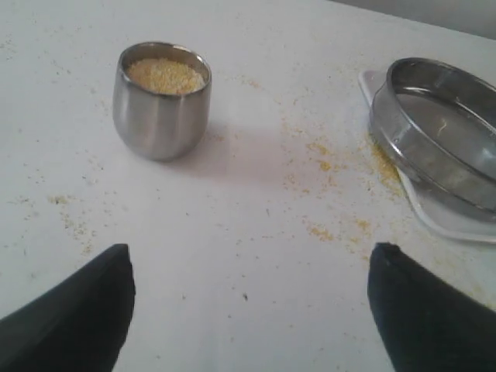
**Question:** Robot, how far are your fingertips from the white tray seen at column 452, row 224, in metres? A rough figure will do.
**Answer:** The gap is 0.30 metres.

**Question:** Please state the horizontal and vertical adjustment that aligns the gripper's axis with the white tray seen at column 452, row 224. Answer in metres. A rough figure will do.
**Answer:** The gripper should go 0.19 metres right and 0.10 metres down.

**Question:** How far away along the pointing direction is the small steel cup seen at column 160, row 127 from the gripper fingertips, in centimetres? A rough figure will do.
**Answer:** Approximately 17 centimetres.

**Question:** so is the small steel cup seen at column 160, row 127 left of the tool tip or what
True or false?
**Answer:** true

